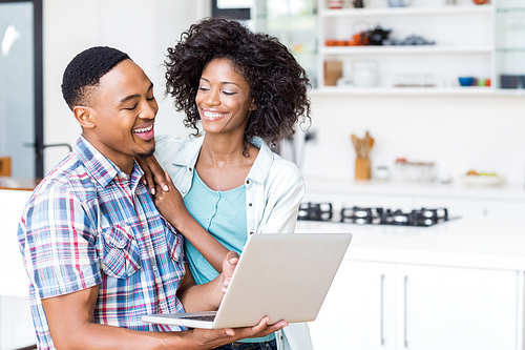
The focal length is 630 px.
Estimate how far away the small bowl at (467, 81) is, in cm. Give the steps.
Opposite edges: (458, 81), (476, 81)
Actual span ≈ 12.3 cm
Span in the image = 476 - 458 = 18 px
Distance from the camera = focal length * actual span / span in the image = 630 * 12.3 / 18 = 430.5 cm
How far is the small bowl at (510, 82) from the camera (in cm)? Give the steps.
Opposite edges: (500, 81), (518, 81)
Actual span ≈ 11.9 cm
Span in the image = 518 - 500 = 18 px
Distance from the camera = focal length * actual span / span in the image = 630 * 11.9 / 18 = 416.5 cm
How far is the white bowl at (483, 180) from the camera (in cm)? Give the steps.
Opposite edges: (462, 180), (504, 180)
Actual span ≈ 28.1 cm
Span in the image = 504 - 462 = 42 px
Distance from the camera = focal length * actual span / span in the image = 630 * 28.1 / 42 = 421.5 cm
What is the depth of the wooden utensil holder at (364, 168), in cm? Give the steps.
Opposite edges: (362, 157), (362, 180)
Actual span ≈ 16.6 cm
Span in the image = 180 - 157 = 23 px
Distance from the camera = focal length * actual span / span in the image = 630 * 16.6 / 23 = 454.7 cm
